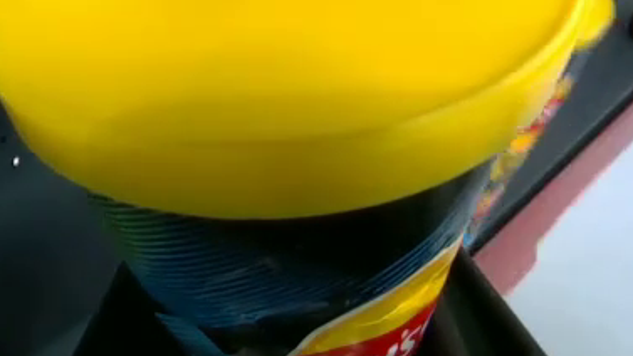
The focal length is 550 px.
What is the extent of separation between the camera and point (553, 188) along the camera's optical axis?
47.4 cm

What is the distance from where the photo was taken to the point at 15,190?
0.42 m

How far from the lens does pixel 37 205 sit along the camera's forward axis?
41.7cm

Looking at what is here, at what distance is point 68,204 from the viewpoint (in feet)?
1.38

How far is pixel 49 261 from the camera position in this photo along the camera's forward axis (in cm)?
38.5

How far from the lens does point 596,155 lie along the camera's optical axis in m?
0.52

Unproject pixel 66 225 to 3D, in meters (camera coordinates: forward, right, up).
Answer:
(0.407, -0.193, -0.037)

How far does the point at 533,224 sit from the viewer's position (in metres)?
0.46

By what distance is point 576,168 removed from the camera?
49.6 cm

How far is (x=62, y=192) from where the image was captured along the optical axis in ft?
1.41
